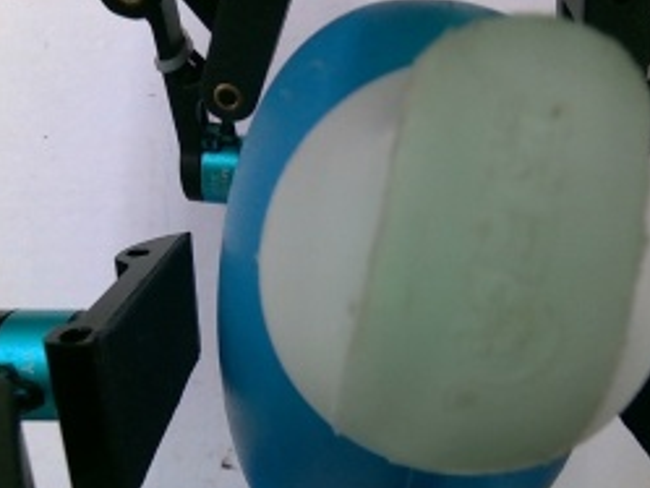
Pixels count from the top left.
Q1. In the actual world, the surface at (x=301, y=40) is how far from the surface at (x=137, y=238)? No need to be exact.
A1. roughly 0.16 meters

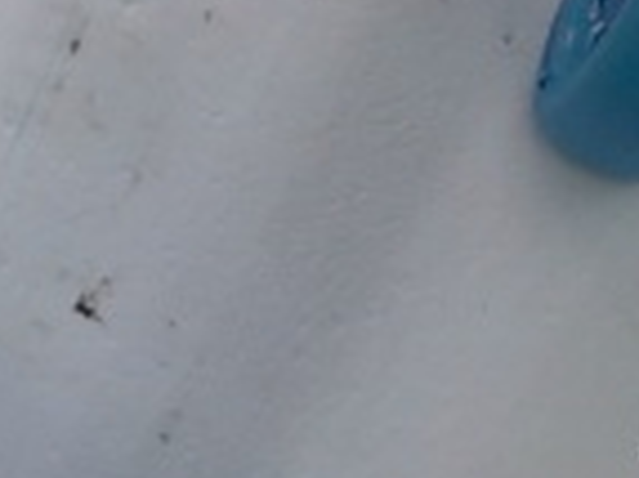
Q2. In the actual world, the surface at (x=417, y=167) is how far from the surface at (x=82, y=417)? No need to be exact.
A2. roughly 0.12 meters

